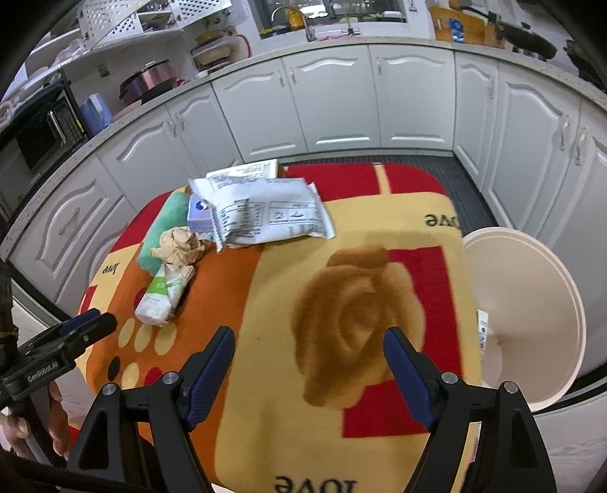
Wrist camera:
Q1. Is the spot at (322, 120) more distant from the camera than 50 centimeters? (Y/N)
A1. Y

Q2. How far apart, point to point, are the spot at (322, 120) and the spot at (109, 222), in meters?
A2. 1.187

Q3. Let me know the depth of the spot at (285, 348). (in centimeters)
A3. 17.3

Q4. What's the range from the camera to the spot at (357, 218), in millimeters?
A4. 238

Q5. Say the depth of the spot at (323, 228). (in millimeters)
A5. 227

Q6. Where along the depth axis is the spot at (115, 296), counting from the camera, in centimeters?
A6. 26.7

